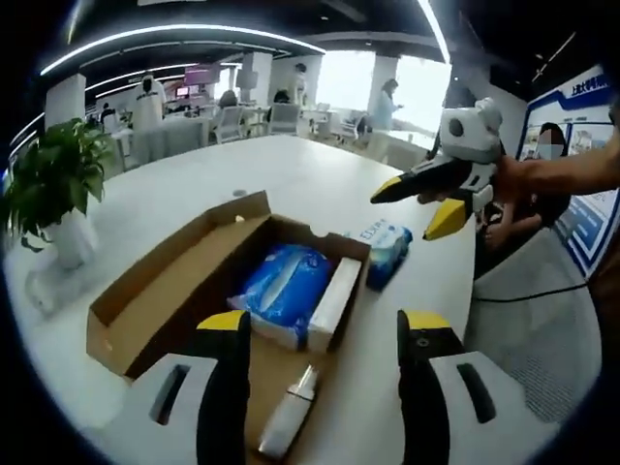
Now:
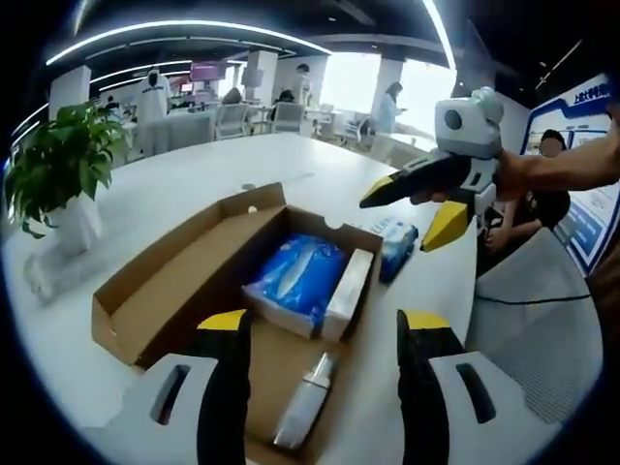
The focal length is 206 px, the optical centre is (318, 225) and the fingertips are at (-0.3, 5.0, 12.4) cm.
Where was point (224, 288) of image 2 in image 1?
[210, 300]
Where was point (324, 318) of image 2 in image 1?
[307, 331]
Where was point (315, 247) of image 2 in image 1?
[300, 257]
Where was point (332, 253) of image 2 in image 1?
[319, 263]
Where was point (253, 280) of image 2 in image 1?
[238, 292]
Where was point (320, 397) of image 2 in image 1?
[304, 409]
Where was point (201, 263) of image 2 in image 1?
[188, 276]
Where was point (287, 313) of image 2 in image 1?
[270, 326]
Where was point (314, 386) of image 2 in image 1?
[298, 398]
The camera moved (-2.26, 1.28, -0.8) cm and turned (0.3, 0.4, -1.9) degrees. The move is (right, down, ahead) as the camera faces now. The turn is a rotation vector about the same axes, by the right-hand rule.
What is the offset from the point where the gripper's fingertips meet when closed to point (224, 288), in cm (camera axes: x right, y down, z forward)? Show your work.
Same point in image 1: (210, 300)
Lens distortion: too large to triangulate
Estimated depth ~ 19.8 cm
Right of the camera ~ -10.2 cm
Down from the camera ~ 6.8 cm
From the fingertips = (right, down, depth) - fingertips = (-10.2, 6.8, 19.8) - (-0.3, 5.0, 12.4) = (-9.9, 1.8, 7.4) cm
If I closed now, would that point be between the fingertips? no
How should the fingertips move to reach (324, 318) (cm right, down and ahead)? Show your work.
Same point in image 1: (307, 331)
Lens distortion: small
Corrected for the turn = (307, 331) rotated by (-0.3, -0.4, 1.9) degrees = (302, 332)
Parallax in x = 302 - 324 = -22 px
Pixels from centre = 302 - 318 = -16 px
Depth = (focal length * move right - pixels from centre * move ahead) / parallax = (206 * (-2.26) - (-16) * (-0.8)) / (-22) = (-465.56 - 12.8) / (-22) = -478.36 / (-22) = 21.7 cm
Right of the camera ~ 0.6 cm
Down from the camera ~ 10.6 cm
From the fingertips = (right, down, depth) - fingertips = (0.6, 10.6, 21.7) - (-0.3, 5.0, 12.4) = (0.9, 5.6, 9.3) cm
If I closed now, would that point be between the fingertips? no
